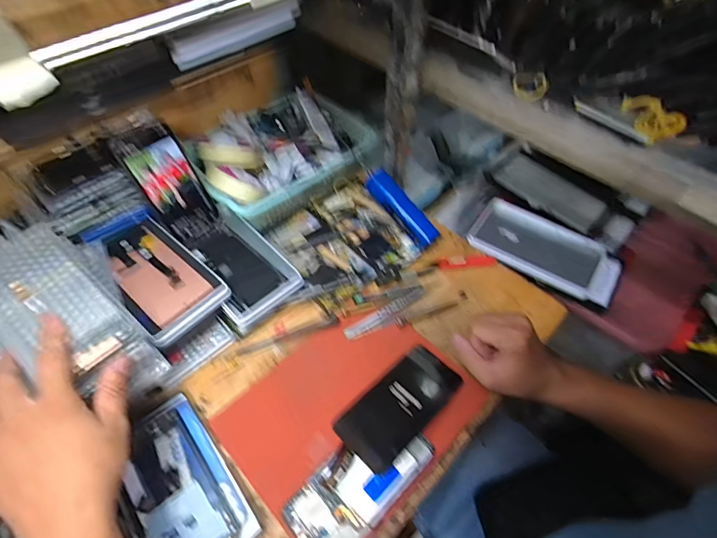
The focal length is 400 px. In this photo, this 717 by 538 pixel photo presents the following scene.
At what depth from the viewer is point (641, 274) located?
1.998 feet

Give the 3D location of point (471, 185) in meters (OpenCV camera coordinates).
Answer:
(0.220, -0.164, 0.781)

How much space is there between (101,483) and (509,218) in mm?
590

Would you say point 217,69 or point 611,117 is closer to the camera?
point 611,117

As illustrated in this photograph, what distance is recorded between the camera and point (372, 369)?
1.617ft

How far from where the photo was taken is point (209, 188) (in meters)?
0.552

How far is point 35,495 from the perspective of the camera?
292 mm

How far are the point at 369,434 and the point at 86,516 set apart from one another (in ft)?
0.801

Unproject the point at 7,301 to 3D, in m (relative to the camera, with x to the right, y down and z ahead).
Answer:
(-0.327, 0.030, 0.372)

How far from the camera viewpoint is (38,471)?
11.79 inches

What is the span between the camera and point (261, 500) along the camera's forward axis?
40.1 cm

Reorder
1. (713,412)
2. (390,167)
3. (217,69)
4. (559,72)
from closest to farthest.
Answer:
(713,412) → (559,72) → (217,69) → (390,167)

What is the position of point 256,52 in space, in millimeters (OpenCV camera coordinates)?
(-143, -303, 559)

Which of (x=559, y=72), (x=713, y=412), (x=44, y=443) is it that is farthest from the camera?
(x=559, y=72)

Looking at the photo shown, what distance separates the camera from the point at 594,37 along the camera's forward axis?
39.0 centimetres

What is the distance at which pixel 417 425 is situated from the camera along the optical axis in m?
0.432

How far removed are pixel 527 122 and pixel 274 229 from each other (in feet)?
1.212

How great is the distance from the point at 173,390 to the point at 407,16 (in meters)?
0.483

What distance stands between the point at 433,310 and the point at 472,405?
0.131m

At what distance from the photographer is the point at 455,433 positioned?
0.434 meters

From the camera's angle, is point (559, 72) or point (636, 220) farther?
point (636, 220)

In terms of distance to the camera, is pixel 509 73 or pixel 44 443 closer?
pixel 44 443

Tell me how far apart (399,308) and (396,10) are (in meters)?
0.342
